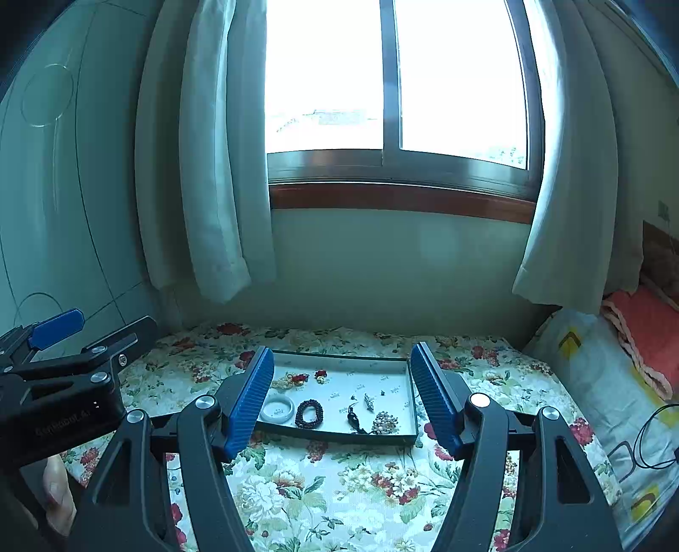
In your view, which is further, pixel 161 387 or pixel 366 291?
pixel 366 291

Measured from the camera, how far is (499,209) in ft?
2.092

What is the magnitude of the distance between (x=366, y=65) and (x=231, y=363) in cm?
96.0

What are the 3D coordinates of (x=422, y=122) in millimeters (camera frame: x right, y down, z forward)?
(252, -511, 677)

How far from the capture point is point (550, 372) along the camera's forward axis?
1.603 ft

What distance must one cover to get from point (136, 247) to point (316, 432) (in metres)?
0.815

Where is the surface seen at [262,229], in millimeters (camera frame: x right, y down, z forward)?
(-207, -141, 639)

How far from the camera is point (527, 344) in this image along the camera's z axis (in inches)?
28.46

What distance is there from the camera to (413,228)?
27.11 inches

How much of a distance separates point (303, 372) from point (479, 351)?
479 millimetres

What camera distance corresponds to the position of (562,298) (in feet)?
1.753

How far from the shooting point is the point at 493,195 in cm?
62.4

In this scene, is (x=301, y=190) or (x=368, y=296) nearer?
(x=301, y=190)

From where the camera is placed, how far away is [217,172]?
504 millimetres

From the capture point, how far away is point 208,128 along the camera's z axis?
0.441 m

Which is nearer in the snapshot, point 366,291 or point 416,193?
point 416,193

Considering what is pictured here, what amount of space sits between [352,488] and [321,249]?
591mm

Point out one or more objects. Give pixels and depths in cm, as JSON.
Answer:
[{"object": "tray", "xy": [412, 437], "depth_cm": 36.9}]
